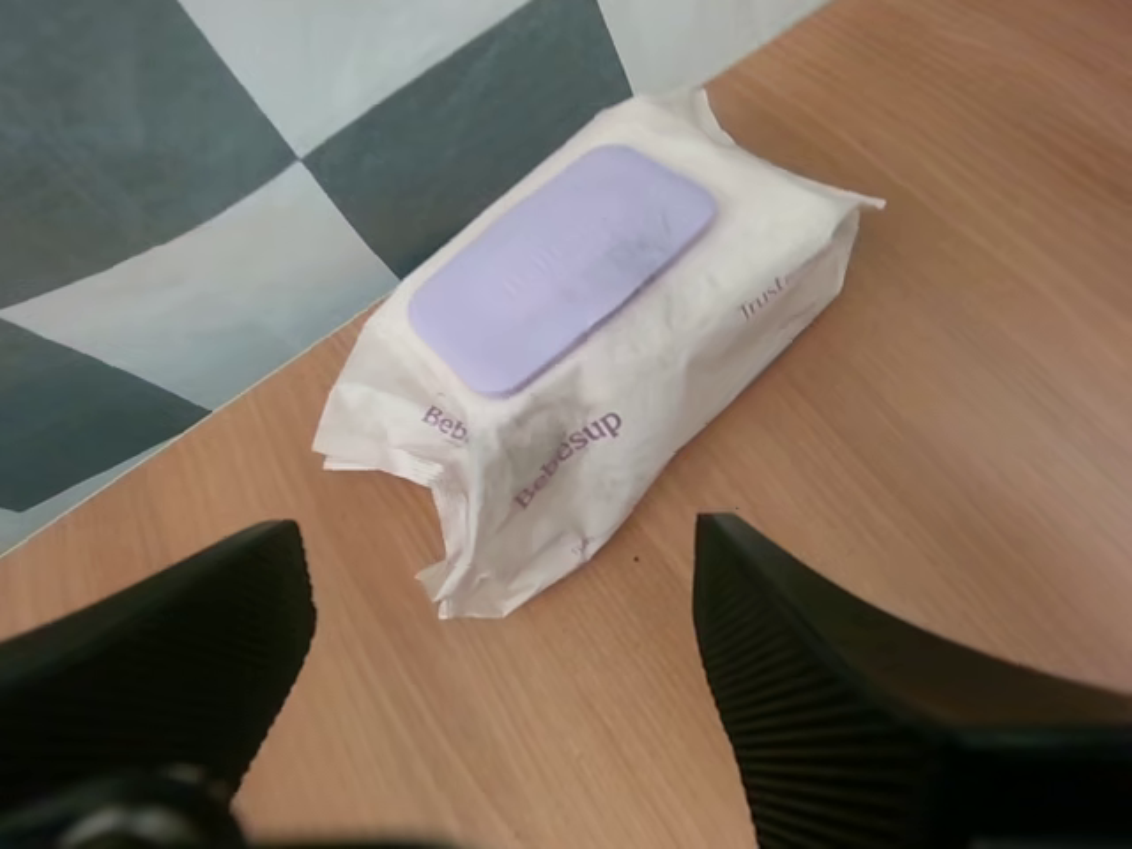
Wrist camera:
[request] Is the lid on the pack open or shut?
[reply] The lid is shut.
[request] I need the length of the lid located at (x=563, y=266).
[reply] 11.0 centimeters
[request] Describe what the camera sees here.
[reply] A pale pack of wipes with a purple lid lies on a wood-grain surface, next to a grey-green and white checkered area. Two dark, ridged gripper fingers reach in from the bottom of the view, with the pack just beyond them.
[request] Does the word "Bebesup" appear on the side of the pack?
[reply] Yes, "Bebesup" is printed on its side.
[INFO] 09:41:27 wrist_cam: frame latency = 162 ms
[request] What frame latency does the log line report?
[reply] The log line reports a frame latency of 162 ms.
